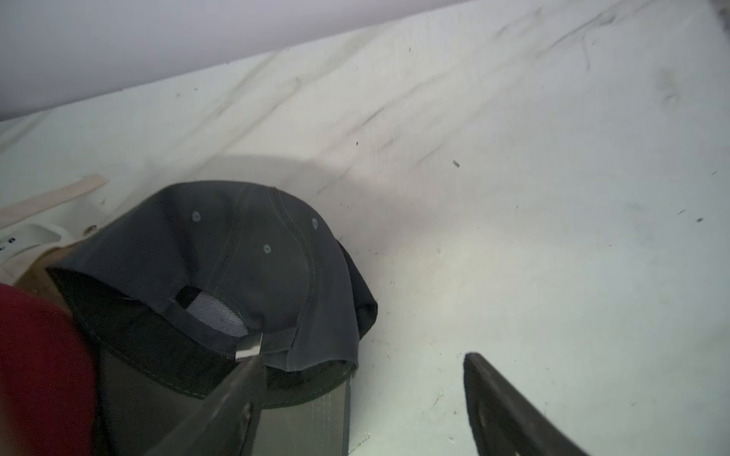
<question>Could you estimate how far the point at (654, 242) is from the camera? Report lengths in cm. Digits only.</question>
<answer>19.4</answer>
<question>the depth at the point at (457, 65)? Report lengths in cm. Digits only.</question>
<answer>26.4</answer>
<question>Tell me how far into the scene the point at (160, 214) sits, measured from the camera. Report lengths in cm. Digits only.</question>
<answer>20.2</answer>
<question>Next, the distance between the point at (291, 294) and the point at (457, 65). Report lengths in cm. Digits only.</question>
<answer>26.5</answer>
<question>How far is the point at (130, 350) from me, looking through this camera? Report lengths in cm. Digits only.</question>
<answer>16.9</answer>
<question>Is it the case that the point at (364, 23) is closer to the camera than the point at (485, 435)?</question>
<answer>No.</answer>
